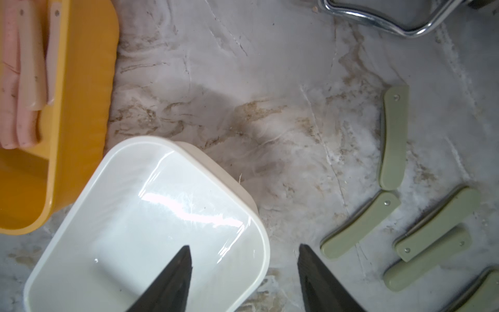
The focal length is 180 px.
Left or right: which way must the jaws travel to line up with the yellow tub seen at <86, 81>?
left

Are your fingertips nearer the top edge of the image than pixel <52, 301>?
yes

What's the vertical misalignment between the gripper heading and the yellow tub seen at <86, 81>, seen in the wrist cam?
73 millimetres up

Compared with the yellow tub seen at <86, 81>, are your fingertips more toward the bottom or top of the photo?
bottom

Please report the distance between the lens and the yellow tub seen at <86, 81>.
153 millimetres

